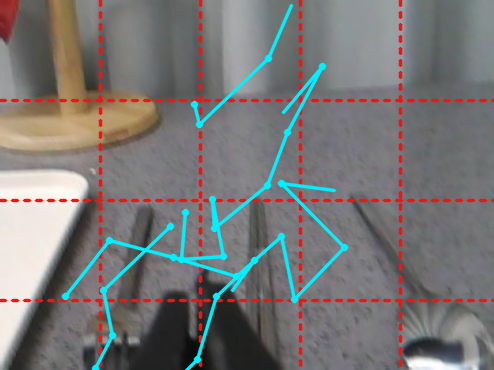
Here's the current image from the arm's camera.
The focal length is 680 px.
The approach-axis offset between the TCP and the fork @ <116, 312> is 15.6 centimetres.
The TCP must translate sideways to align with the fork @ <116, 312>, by 3.4 centimetres left.
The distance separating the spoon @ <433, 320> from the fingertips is 20.9 centimetres.
